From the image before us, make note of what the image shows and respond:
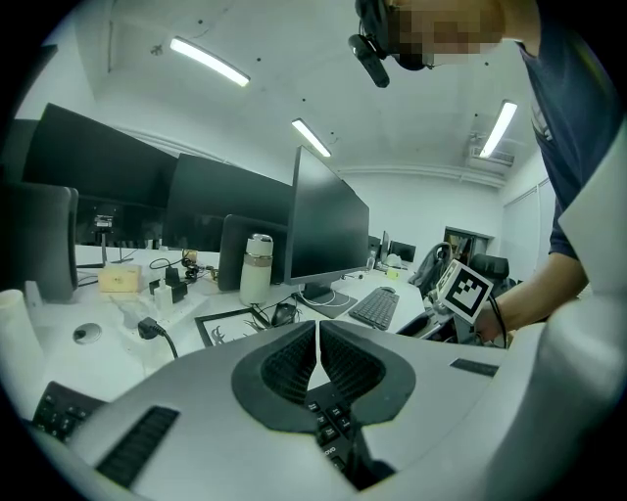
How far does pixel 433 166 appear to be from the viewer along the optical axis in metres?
2.453

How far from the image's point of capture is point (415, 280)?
1097mm

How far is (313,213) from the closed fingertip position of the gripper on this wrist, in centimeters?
27.8

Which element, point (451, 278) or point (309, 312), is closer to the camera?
point (451, 278)

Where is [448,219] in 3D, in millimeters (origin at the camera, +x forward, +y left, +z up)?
(2528, -2899, 648)

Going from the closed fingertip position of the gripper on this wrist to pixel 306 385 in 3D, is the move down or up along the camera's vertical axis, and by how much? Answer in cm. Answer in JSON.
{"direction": "down", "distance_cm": 4.2}

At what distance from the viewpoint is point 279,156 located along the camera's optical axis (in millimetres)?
3430

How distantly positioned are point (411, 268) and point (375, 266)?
5.965 ft

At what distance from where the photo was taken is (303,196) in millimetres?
315

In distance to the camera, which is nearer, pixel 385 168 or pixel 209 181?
pixel 209 181

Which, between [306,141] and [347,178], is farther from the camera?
[347,178]

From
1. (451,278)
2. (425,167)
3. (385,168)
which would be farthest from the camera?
(385,168)

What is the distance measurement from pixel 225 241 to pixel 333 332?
413mm

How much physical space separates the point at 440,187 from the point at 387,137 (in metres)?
1.632

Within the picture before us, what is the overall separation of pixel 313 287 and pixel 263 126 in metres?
3.893

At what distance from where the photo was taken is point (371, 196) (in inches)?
134.16

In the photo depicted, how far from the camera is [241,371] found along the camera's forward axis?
0.048 metres

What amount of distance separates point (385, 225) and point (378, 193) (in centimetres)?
82.9

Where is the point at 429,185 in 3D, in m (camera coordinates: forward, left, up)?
(2.716, -2.627, 1.466)

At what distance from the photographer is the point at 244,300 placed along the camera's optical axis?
0.387 metres

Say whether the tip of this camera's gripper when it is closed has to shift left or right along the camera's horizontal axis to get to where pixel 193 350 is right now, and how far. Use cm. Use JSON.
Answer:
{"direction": "left", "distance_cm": 21.5}

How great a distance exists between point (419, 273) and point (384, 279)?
321mm

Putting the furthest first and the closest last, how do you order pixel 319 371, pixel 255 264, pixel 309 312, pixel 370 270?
pixel 370 270, pixel 309 312, pixel 255 264, pixel 319 371

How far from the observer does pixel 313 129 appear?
2855 mm

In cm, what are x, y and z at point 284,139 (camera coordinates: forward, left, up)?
(322.3, 75.5, 281.4)

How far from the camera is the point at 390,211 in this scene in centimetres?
318.2

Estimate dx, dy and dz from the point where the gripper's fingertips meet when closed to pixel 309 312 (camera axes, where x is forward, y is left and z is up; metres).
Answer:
(0.328, 0.024, -0.143)
